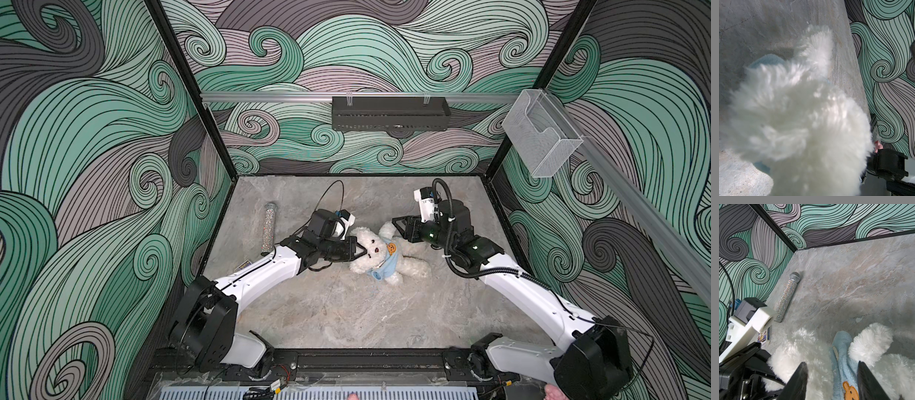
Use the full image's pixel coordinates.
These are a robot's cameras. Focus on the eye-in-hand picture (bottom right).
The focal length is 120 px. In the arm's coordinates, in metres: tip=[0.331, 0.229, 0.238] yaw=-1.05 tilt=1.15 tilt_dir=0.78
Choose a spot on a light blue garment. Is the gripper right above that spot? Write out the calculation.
Light blue garment: at (842, 357)
Spot straight below the gripper: (882, 382)
Offset right in the picture ≈ -0.033 m
Offset up in the picture ≈ 0.028 m
Picture right, in the arm's axes = (cos(yaw), sin(yaw)) = (cos(-1.05), sin(-1.05)) = (0.498, -0.867)
Picture up, in the arm's axes = (-sin(yaw), cos(yaw)) = (0.867, 0.498)
Move = offset right × picture right + offset up × picture up = -0.033 × (0.498, -0.867) + 0.028 × (0.867, 0.498) = (0.008, 0.043) m
Target = tip + move = (0.331, 0.229) + (0.008, 0.043) = (0.339, 0.272) m
Length of the move = √(0.008² + 0.043²) = 0.044 m
Lined up (within 0.02 m)? 0.044 ≥ 0.02, so no
